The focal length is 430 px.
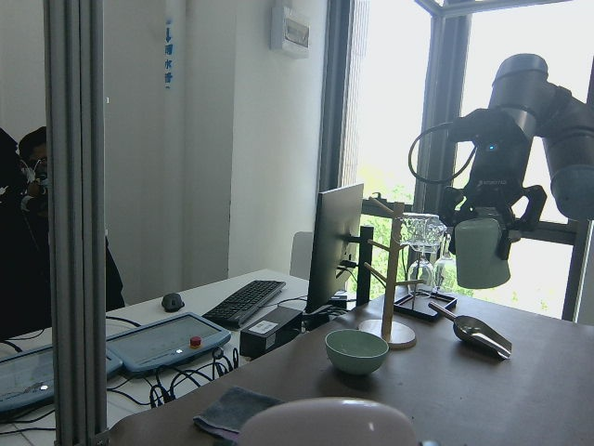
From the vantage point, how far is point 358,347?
95.7cm

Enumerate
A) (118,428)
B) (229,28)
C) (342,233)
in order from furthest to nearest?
(229,28)
(342,233)
(118,428)

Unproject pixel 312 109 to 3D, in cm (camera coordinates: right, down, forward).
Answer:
(10.5, -82.3, 305.6)

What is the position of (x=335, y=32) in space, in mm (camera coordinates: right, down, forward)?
(267, -1359, 3035)

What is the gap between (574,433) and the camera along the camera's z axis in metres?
0.732

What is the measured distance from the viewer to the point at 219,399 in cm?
75.5

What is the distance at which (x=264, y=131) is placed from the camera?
2.653 metres

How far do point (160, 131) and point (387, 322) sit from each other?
1985 mm

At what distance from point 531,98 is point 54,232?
0.671 metres

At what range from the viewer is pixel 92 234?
57.9 centimetres

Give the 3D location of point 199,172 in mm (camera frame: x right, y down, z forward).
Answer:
(-587, -317, 2578)

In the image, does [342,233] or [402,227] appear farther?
[342,233]

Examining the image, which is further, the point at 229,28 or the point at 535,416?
the point at 229,28

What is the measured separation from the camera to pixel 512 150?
0.589m

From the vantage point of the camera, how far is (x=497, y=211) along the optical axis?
1.898 feet

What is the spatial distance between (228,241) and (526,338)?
1751 mm

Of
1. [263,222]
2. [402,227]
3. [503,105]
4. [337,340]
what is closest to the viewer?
[503,105]

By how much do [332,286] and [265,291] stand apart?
396 mm

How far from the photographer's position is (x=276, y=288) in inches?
63.89

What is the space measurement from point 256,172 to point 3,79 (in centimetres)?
135.8

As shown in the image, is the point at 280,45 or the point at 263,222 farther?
the point at 263,222

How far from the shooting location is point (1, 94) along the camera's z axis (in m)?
2.067

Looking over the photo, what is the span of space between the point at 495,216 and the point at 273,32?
90.66 inches
